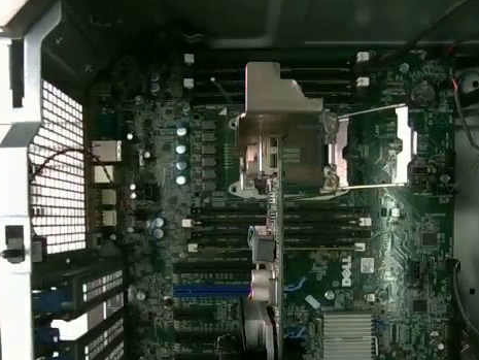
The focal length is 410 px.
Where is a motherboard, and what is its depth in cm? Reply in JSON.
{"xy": [345, 183], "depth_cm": 33.5}
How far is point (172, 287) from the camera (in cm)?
35.5
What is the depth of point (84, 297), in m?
0.264
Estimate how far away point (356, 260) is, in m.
0.350
